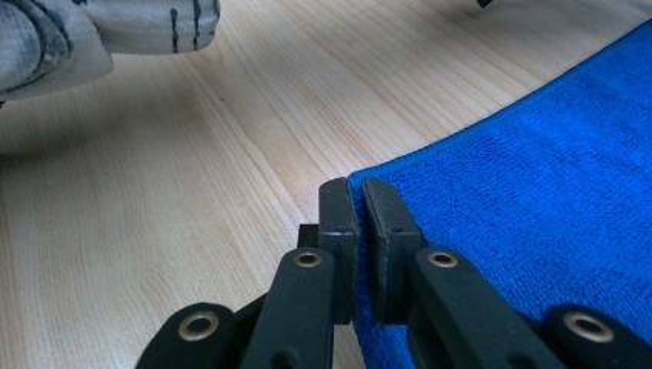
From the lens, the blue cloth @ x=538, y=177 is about 5.1 inches away.
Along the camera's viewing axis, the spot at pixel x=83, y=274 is 5.2 inches out.
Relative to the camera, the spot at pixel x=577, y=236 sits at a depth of 4.4 inches.
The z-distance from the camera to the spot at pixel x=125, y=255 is 5.3 inches.
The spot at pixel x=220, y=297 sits 4.9 inches from the camera.
